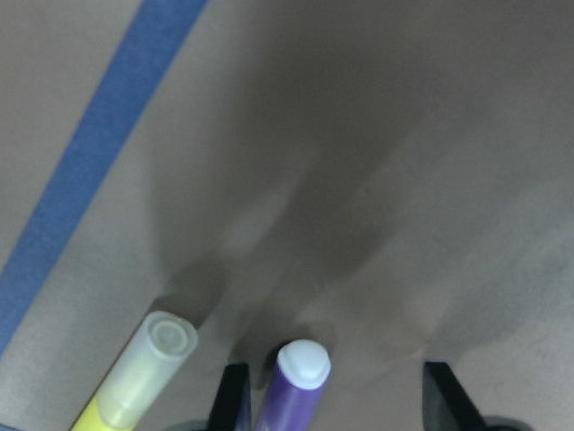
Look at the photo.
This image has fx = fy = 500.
The point at 494,248 or the point at 196,406: which one is nearer the camera?
point at 494,248
Please tell me the depth of the point at 219,41 as seen from the camera. Report lengths in cm. Just the number.
9.8
I want to know how far the point at 252,299 is from the camera. Report lengths in cm. Just the number.
13.7
